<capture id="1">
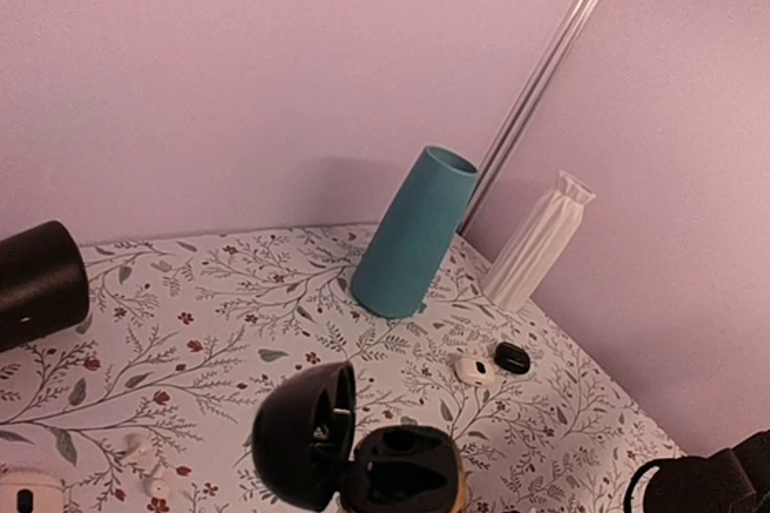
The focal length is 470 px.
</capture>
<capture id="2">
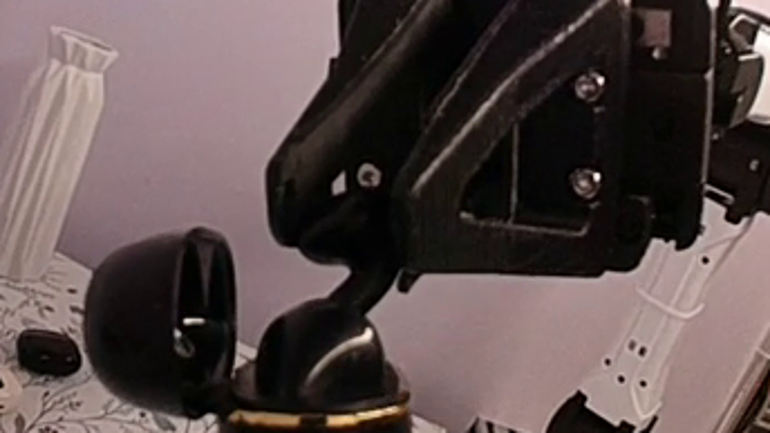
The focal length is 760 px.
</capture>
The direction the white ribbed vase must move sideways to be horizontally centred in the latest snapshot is right.
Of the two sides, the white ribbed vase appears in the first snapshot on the right.
